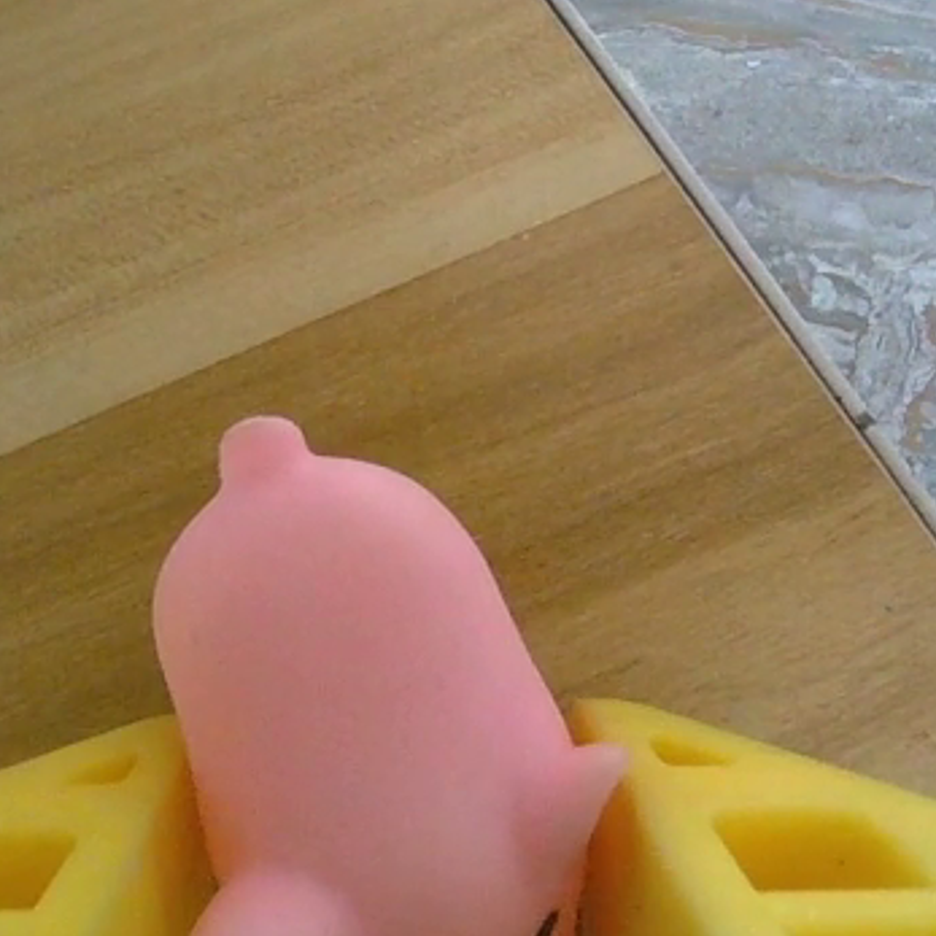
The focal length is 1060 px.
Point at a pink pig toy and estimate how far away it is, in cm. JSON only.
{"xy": [400, 797], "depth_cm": 7.2}
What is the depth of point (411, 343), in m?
0.120
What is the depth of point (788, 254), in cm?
30.3
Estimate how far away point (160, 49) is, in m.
0.147
